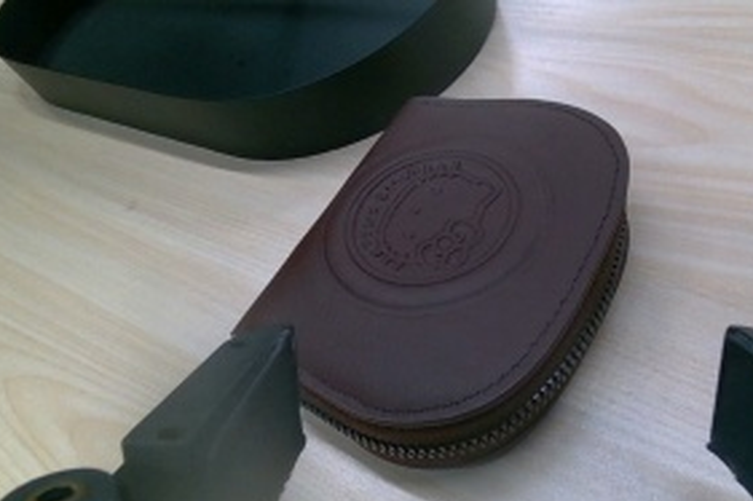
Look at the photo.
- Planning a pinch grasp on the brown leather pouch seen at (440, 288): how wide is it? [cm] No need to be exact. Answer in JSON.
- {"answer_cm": 11}
